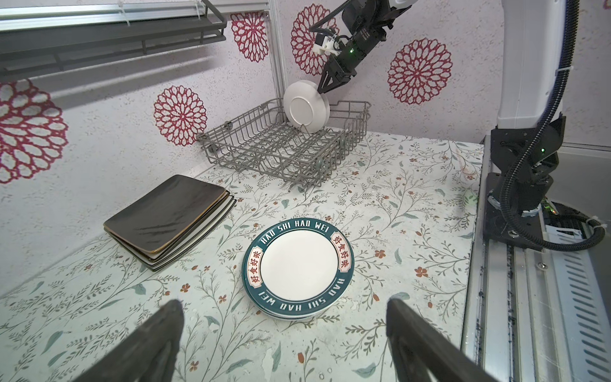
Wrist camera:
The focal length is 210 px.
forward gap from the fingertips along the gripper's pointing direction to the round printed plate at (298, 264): 216mm
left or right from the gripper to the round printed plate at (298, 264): Right
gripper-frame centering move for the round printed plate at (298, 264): Right 22mm, then down 189mm
